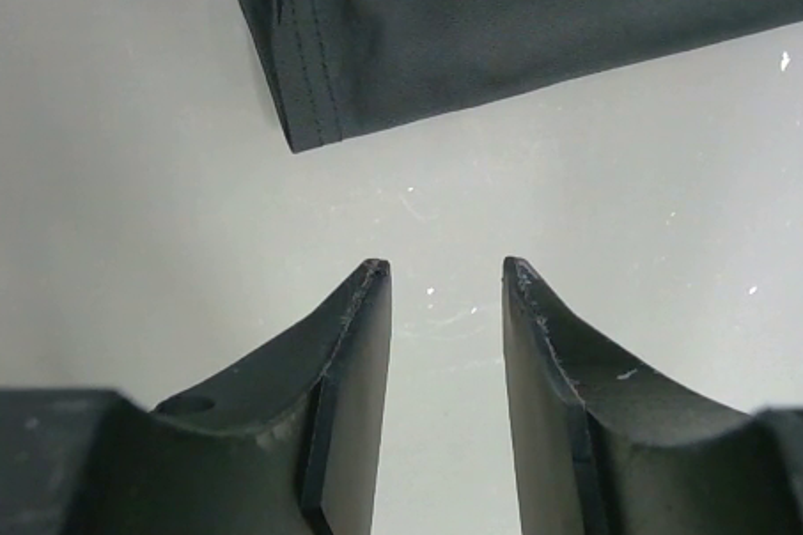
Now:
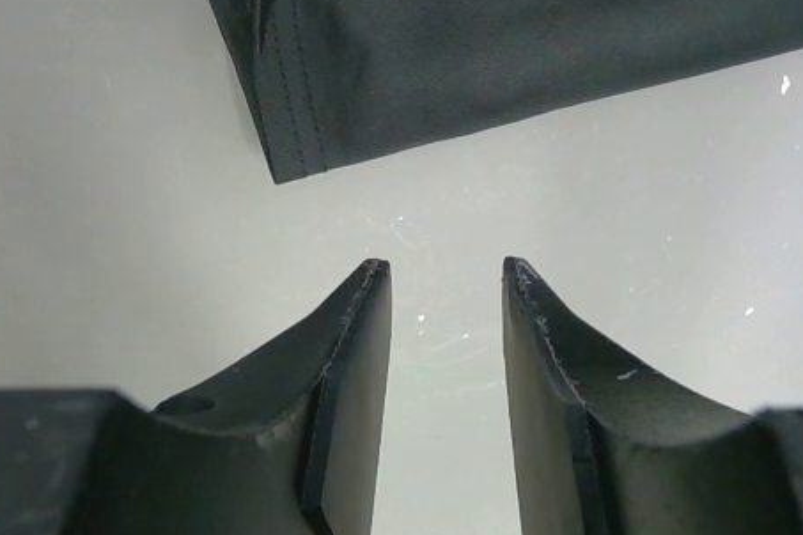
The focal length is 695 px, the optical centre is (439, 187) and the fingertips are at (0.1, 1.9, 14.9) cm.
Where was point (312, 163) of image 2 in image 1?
[328, 133]
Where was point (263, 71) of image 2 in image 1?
[280, 43]
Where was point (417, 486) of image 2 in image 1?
[424, 465]
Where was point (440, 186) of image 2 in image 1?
[450, 159]
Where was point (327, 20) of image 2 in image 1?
out of view
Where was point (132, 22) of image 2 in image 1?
out of view
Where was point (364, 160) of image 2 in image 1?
[378, 130]
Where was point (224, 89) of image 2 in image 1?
[242, 61]
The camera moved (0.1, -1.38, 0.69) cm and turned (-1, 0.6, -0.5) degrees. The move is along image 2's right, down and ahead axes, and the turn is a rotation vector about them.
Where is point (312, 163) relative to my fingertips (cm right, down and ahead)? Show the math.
Same point in image 1: (328, 133)
Lens distortion: small
With the camera's turn undone = (328, 133) rotated by (1, -0.6, 0.5) degrees = (321, 120)
Shift in y = 120 - 163 = -43 px
Pixels from centre = 120 - 187 = -67 px
Depth = (focal length · move down - pixels from centre · move ahead) / shift = (695 · (-1.38) - (-67) · 0.69) / (-43) = (-959.1 - (-46.23)) / (-43) = -912.87 / (-43) = 21.2 cm
Right of the camera = (x - centre x) · depth / focal length = (312 - 439) · 21.2 / 695 = -3.9 cm
Down from the camera = (y - centre y) · depth / focal length = (163 - 187) · 21.2 / 695 = -0.7 cm
From the fingertips = (right, down, depth) - fingertips = (-3.9, -0.7, 21.2) - (0.1, 1.9, 14.9) = (-4.0, -2.6, 6.3) cm
Between the fingers? no
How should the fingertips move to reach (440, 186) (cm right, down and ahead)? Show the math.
Same point in image 1: (450, 159)
Lens distortion: small
With the camera's turn undone = (450, 159) rotated by (1, -0.6, 0.5) degrees = (443, 147)
Shift in y = 147 - 186 = -39 px
Pixels from centre = 147 - 187 = -40 px
Depth = (focal length · move down - pixels from centre · move ahead) / shift = (695 · (-1.38) - (-40) · 0.69) / (-39) = (-959.1 - (-27.6)) / (-39) = -931.5 / (-39) = 23.9 cm
Right of the camera = (x - centre x) · depth / focal length = (440 - 439) · 23.9 / 695 = 0.0 cm
Down from the camera = (y - centre y) · depth / focal length = (186 - 187) · 23.9 / 695 = 0.0 cm
From the fingertips = (right, down, depth) - fingertips = (0.0, 0.0, 23.9) - (0.1, 1.9, 14.9) = (-0.1, -1.9, 9.0) cm
Between the fingers? no
